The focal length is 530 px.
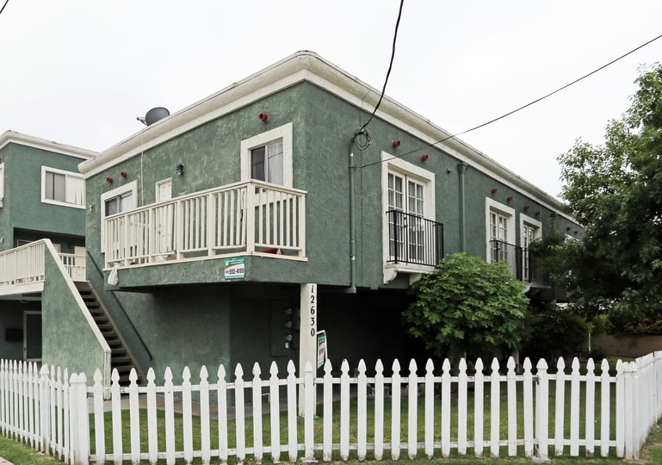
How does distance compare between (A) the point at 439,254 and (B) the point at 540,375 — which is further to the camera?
(A) the point at 439,254

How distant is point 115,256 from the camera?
34.4ft

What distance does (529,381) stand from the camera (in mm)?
6118

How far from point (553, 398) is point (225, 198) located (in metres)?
7.73

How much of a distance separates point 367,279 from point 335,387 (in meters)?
4.00

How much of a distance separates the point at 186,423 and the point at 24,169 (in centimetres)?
1664

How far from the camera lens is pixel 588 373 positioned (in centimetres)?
610

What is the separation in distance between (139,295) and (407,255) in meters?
6.04

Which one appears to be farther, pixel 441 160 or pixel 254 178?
pixel 441 160

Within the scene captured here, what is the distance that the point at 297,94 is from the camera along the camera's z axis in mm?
9103

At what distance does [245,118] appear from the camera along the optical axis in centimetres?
1006

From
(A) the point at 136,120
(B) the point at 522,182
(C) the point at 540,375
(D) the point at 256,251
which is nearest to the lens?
(C) the point at 540,375

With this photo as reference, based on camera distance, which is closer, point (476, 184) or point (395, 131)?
point (395, 131)

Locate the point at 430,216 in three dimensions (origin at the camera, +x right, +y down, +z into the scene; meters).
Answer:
(2.23, -0.36, 12.24)

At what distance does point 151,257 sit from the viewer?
9.59 meters

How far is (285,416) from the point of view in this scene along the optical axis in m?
8.73

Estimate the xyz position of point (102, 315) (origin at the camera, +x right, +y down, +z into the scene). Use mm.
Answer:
(-5487, 1990, 12389)

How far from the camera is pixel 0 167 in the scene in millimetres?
18841

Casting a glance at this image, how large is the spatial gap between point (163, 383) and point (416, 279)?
19.1 feet

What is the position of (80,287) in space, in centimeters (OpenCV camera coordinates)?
(-632, 138, 1301)

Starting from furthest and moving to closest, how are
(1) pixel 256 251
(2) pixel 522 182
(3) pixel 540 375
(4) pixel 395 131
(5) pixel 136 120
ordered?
(2) pixel 522 182, (5) pixel 136 120, (4) pixel 395 131, (1) pixel 256 251, (3) pixel 540 375

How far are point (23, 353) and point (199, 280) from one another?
545 inches

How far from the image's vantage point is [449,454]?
20.0 feet
